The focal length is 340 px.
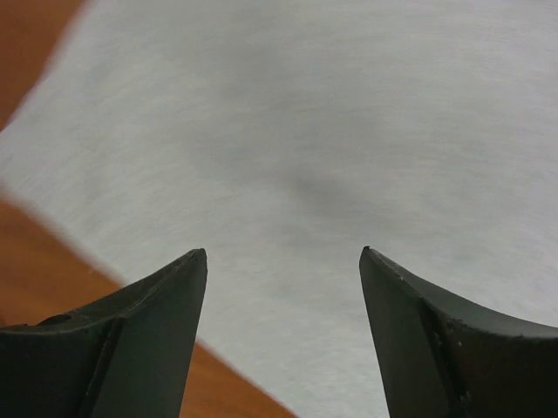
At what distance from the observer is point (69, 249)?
0.798 feet

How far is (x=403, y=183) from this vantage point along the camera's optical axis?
201mm

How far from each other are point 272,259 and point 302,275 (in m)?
0.024

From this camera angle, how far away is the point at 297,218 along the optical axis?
0.217 meters

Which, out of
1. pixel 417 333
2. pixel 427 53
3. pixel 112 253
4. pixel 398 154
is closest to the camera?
pixel 417 333

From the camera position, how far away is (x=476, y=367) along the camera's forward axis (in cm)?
5.9

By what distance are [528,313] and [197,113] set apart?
0.837 ft

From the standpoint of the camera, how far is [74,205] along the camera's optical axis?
22.7 cm

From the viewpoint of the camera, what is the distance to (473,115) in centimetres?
18.2

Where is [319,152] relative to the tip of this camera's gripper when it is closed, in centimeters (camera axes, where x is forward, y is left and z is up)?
(4.8, -2.1, 5.3)

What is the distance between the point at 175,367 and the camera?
107mm

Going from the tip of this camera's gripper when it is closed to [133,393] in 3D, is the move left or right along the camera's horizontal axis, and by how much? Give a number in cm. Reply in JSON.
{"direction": "left", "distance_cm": 3.4}

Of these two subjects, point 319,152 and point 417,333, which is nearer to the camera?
point 417,333

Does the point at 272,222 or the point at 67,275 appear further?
the point at 67,275

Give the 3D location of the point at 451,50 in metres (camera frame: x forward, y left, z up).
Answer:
(0.170, -0.083, 0.082)

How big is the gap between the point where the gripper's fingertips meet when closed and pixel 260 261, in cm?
8.7

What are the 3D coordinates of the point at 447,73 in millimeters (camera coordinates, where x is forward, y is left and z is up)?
(174, -83, 72)

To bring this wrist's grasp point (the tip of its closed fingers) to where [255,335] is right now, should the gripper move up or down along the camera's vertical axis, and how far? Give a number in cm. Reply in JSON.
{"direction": "down", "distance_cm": 7.6}

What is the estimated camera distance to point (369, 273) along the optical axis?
13.4cm

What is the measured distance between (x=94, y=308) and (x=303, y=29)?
156mm

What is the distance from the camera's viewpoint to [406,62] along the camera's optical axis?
17.4 cm

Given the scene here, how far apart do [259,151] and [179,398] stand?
0.437 feet

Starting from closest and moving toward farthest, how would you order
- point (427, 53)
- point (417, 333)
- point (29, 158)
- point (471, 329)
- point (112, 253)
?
1. point (471, 329)
2. point (417, 333)
3. point (427, 53)
4. point (29, 158)
5. point (112, 253)

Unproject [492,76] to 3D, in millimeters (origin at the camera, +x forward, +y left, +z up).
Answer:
(173, -105, 71)

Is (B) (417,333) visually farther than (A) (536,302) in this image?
No

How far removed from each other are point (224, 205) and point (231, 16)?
0.345ft

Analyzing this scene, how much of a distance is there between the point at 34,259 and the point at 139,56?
0.566 feet
